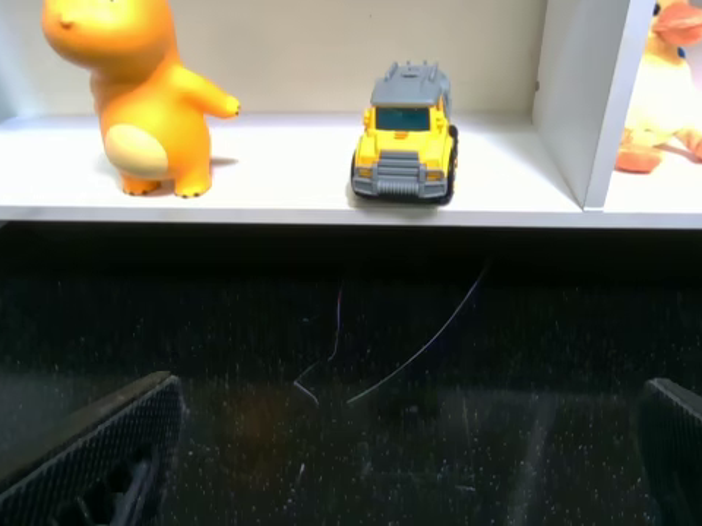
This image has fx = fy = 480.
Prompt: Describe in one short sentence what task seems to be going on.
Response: The gripper seems to be getting ready to pick up or place a toy on the shelf.

Prompt: From the camera's point of view, is point (385, 458) or point (87, 300) farther away?
Response: Point (87, 300).

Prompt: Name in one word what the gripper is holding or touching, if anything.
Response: Nothing

Prompt: I'd like to know which is nearer the camera: point (56, 158) or point (667, 348).
Response: Point (667, 348).

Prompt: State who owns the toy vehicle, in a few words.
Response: Can't tell from the photo.

Prompt: Say the depth of the yellow truck at (405, 135).
Response: Roughly 26 centimeters.

Prompt: what is distance of point (291, 113) to the camera
Response: Roughly 47 centimeters.

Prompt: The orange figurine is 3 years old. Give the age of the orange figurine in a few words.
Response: 3 years old

